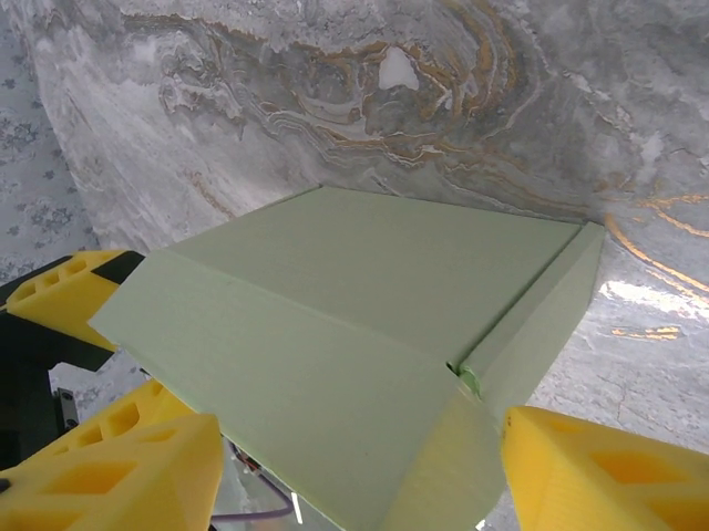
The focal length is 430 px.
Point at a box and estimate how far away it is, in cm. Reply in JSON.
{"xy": [355, 354], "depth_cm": 11.2}
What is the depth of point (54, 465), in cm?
6.9
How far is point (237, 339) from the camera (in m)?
0.131
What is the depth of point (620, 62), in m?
0.137
